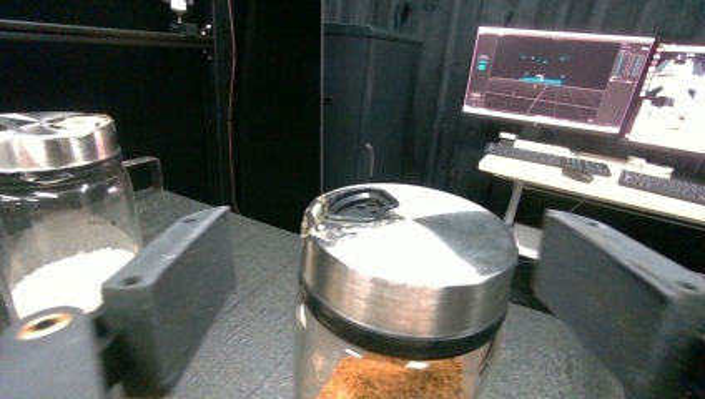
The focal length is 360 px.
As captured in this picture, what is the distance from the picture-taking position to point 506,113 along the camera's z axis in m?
1.476

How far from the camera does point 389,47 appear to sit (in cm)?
139.9

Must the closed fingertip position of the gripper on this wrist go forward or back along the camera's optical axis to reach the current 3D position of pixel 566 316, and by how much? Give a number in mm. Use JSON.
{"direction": "back", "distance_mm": 27}

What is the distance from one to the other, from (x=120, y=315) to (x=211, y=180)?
1393mm

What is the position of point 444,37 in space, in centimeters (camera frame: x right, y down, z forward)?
(43.9, -76.6, 170.4)

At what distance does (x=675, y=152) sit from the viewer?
4.056 feet

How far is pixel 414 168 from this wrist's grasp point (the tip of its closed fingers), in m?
1.895

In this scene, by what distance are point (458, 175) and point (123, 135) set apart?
1.434 meters

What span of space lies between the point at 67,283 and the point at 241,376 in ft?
0.288

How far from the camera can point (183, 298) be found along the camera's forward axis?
0.073 metres

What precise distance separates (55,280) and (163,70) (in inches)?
45.11

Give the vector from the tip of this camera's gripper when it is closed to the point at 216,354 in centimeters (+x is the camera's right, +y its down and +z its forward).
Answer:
(-7.8, 7.3, 7.1)

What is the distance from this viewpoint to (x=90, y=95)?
37.75 inches

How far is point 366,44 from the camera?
126.3 cm

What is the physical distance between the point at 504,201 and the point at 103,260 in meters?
1.719

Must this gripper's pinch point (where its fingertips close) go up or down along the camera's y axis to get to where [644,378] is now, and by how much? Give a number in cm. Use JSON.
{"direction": "down", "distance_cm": 2.6}

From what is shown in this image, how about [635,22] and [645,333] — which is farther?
[635,22]

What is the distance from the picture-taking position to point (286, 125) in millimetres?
1201

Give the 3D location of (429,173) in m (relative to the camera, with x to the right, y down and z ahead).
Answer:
(0.413, -0.135, 1.922)

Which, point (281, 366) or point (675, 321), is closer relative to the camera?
point (675, 321)

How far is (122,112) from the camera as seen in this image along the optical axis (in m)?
1.040

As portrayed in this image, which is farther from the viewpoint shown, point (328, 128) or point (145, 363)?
point (328, 128)

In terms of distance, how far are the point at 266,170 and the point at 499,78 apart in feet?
3.252

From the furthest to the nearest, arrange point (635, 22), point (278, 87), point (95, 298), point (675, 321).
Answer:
1. point (635, 22)
2. point (278, 87)
3. point (95, 298)
4. point (675, 321)

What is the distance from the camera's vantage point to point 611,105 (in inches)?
51.58

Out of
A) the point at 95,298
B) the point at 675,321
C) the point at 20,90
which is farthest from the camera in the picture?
the point at 20,90

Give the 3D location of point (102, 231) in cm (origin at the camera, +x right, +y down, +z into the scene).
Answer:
(-10.9, 1.4, 15.6)
